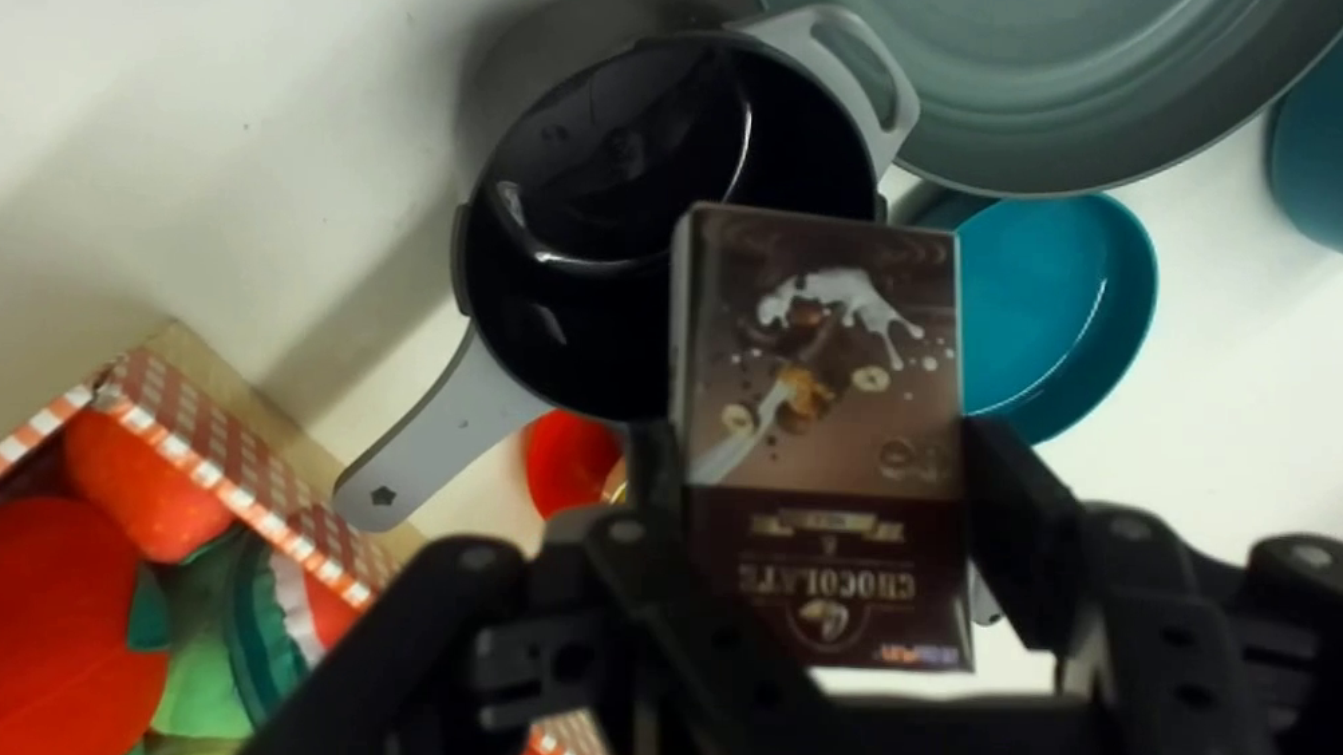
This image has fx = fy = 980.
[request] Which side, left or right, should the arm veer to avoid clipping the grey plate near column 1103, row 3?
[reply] Left.
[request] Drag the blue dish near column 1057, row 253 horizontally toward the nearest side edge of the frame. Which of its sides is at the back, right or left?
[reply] Left.
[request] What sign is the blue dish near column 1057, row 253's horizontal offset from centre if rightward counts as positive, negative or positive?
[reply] Positive.
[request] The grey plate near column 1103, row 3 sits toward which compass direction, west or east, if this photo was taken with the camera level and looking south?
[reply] West.
